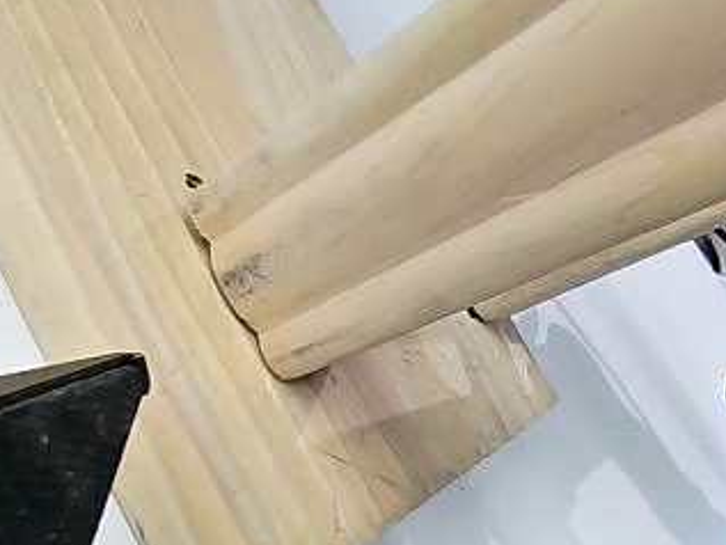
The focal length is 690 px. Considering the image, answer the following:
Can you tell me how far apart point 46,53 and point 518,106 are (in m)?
0.100

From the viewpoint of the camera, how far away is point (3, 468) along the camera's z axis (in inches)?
2.85

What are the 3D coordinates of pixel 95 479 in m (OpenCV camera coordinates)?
(-0.032, 0.025, 0.087)

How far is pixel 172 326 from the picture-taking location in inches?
5.16

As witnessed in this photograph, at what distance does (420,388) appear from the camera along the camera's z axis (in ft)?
0.565

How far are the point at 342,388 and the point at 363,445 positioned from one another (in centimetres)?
1.3

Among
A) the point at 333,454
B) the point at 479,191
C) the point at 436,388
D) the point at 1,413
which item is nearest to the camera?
the point at 1,413

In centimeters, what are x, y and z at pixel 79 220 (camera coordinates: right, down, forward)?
(-5.0, -0.9, 13.4)

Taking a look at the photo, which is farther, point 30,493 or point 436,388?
point 436,388

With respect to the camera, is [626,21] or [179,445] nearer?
[626,21]

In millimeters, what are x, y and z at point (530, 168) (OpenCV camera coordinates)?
(24, -15, 99)

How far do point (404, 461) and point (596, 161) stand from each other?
0.274ft

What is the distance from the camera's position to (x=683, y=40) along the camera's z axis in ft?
0.286

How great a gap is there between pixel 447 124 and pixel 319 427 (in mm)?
66

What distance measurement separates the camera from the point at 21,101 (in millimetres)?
141

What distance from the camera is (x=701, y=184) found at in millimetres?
90

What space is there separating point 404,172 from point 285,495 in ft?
0.199

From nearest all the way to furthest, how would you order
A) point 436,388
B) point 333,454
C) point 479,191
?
1. point 479,191
2. point 333,454
3. point 436,388

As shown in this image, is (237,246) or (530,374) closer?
(237,246)

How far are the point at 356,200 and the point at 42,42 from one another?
7.7 cm

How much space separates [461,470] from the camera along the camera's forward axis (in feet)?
0.548

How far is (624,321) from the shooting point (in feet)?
1.341

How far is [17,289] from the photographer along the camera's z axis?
0.130 m
